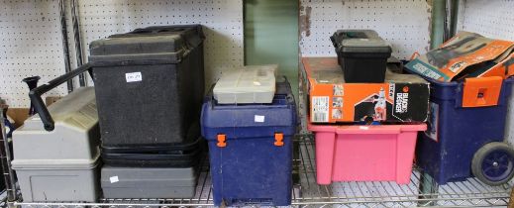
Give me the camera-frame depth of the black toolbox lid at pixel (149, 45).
around 6.8 feet
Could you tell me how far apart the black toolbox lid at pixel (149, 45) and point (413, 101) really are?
around 3.0 feet
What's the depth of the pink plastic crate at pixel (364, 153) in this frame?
around 7.4 feet
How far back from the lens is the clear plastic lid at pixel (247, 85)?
around 7.0 feet
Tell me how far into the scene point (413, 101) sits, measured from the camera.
around 7.1 feet
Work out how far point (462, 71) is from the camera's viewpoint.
around 7.2 feet
